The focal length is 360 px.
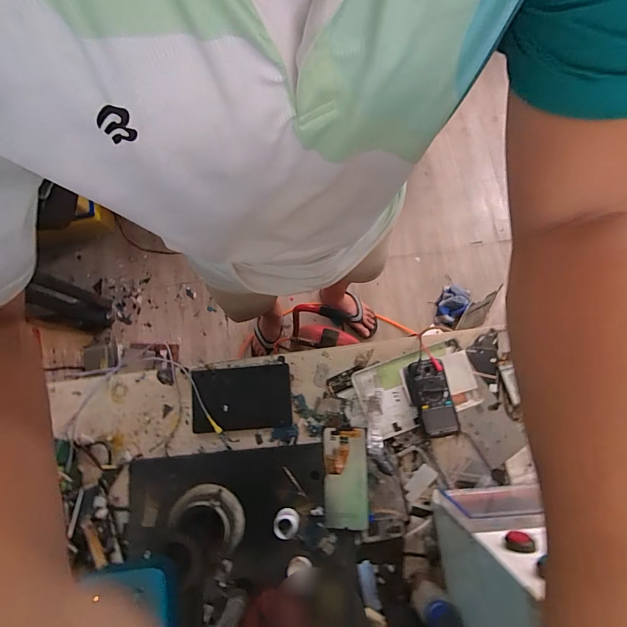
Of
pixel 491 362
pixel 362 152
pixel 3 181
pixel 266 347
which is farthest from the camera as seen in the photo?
pixel 266 347

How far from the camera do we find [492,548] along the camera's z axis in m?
0.396

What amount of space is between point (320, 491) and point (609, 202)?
562 millimetres

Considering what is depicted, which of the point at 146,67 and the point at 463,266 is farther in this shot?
the point at 463,266

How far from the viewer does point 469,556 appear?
46.5 cm

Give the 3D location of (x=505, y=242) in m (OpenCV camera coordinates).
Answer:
(0.790, -0.292, 1.496)

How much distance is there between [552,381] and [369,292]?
1.232m

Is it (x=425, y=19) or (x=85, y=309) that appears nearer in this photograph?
(x=425, y=19)

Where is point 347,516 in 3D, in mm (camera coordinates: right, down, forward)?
(55, 330, 591)

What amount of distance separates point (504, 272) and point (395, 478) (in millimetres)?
1149

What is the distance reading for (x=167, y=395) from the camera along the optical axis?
67.2 centimetres

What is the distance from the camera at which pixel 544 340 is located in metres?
0.242

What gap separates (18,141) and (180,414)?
1.820 feet

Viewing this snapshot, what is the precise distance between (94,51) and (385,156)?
20.7 centimetres

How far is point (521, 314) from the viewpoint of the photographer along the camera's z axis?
0.259 m

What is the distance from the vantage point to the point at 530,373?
248 mm

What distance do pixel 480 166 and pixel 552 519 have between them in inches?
62.32

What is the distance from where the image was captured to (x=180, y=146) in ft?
0.736

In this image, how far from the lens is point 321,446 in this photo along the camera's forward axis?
63.8cm

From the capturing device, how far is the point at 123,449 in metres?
0.654

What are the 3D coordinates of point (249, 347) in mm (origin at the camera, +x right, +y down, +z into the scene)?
(-249, 133, 1413)

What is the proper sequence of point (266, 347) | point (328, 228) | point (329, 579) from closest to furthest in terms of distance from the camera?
1. point (328, 228)
2. point (329, 579)
3. point (266, 347)

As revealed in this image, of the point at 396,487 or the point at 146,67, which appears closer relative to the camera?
the point at 146,67
